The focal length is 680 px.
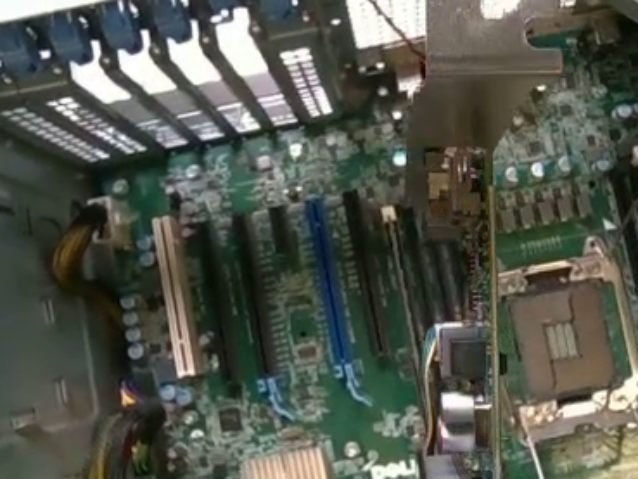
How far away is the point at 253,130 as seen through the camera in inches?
15.14

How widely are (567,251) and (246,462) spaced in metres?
0.20

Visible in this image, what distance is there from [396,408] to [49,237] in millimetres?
195

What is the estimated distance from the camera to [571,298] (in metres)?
0.35

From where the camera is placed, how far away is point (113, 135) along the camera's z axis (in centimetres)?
35.7

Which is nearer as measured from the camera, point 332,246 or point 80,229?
point 80,229

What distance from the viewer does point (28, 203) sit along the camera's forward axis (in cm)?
33.7

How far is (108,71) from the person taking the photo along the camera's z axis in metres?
0.29

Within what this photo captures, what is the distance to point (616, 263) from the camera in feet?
1.15

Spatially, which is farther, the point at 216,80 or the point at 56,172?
the point at 56,172

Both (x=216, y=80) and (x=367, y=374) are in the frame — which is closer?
(x=216, y=80)

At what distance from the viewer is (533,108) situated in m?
0.37

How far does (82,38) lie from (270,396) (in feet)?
0.62

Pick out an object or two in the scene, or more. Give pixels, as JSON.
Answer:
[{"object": "gpu", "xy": [460, 374]}]

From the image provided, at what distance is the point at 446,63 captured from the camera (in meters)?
0.11

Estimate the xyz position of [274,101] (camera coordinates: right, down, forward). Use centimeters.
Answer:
(-2.1, -6.8, 34.7)

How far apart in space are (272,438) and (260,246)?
0.10m

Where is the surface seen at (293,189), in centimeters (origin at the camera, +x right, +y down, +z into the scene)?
(-1.3, -2.7, 38.3)
